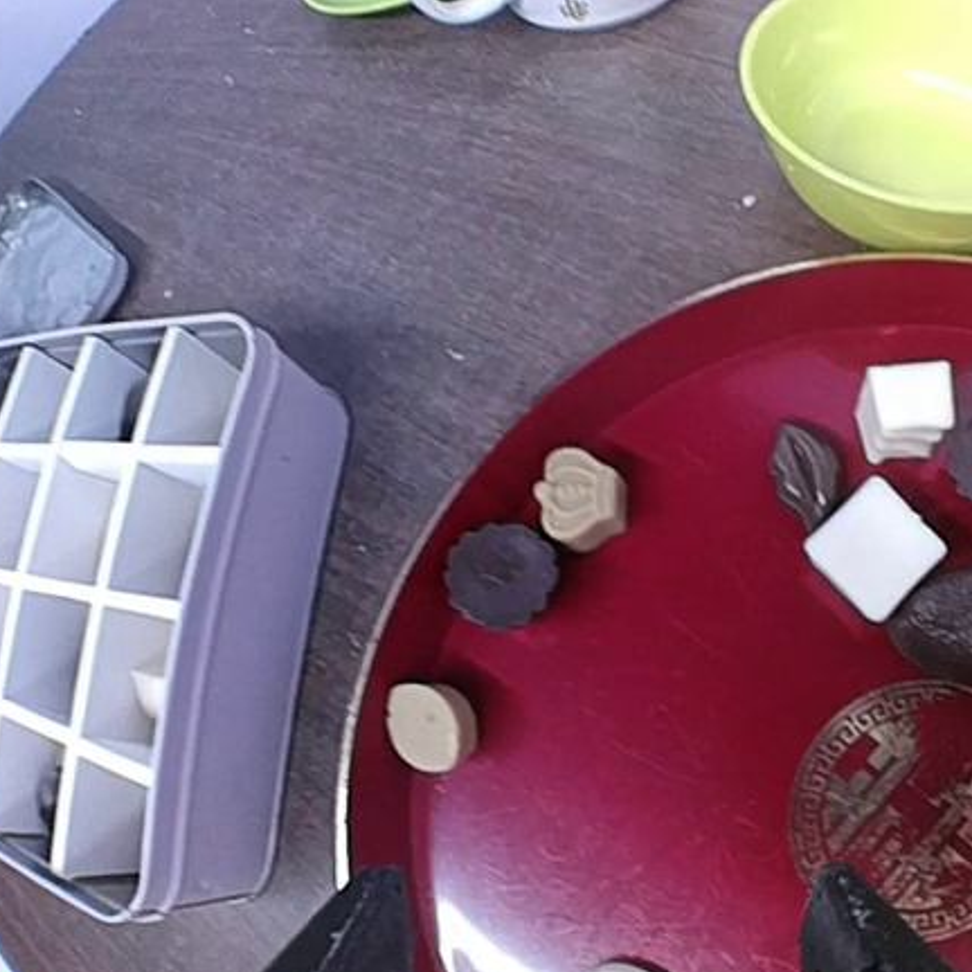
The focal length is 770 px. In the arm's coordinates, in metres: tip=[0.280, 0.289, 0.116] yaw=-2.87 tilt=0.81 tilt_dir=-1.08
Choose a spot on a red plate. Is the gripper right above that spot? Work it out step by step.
Red plate: pixel (610, 826)
Going straight down, the gripper lands at: (688, 841)
Error right in the picture ≈ -0.020 m
Error up in the picture ≈ 0.004 m
Picture right, in the arm's axes = (cos(yaw), sin(yaw)) = (cos(-2.87), sin(-2.87)) = (-0.963, -0.268)
Picture up, in the arm's axes = (-sin(yaw), cos(yaw)) = (0.268, -0.963)
Move = error right × picture right + error up × picture up = -0.020 × (-0.963, -0.268) + 0.004 × (0.268, -0.963) = (0.020, 0.002) m
Target = tip + move = (0.280, 0.289) + (0.020, 0.002) = (0.300, 0.291) m
Distance to move = √(0.020² + 0.002²) = 0.02010 m
Lined up (within 0.02 m)? 0.02010 ≥ 0.02, so no
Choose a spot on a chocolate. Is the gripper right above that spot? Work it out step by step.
Chocolate: pixel (500, 579)
Going straight down, the gripper lands at: (688, 841)
Error right in the picture ≈ -0.044 m
Error up in the picture ≈ 0.069 m
Picture right, in the arm's axes = (cos(yaw), sin(yaw)) = (cos(-2.87), sin(-2.87)) = (-0.963, -0.268)
Picture up, in the arm's axes = (-sin(yaw), cos(yaw)) = (0.268, -0.963)
Move = error right × picture right + error up × picture up = -0.044 × (-0.963, -0.268) + 0.069 × (0.268, -0.963) = (0.061, -0.055) m
Target = tip + move = (0.280, 0.289) + (0.061, -0.055) = (0.341, 0.234) m
Distance to move = √(0.061² + (-0.055)²) = 0.082 m
Lined up (within 0.02 m)? 0.082 ≥ 0.02, so no
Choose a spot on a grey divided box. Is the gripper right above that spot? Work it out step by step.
Grey divided box: pixel (115, 536)
Going straight down, the gripper lands at: (688, 841)
Error right in the picture ≈ -0.158 m
Error up in the picture ≈ 0.079 m
Picture right, in the arm's axes = (cos(yaw), sin(yaw)) = (cos(-2.87), sin(-2.87)) = (-0.963, -0.268)
Picture up, in the arm's axes = (-sin(yaw), cos(yaw)) = (0.268, -0.963)
Move = error right × picture right + error up × picture up = -0.158 × (-0.963, -0.268) + 0.079 × (0.268, -0.963) = (0.173, -0.034) m
Target = tip + move = (0.280, 0.289) + (0.173, -0.034) = (0.453, 0.255) m
Distance to move = √(0.173² + (-0.034)²) = 0.176 m
Lined up (within 0.02 m)? 0.176 ≥ 0.02, so no
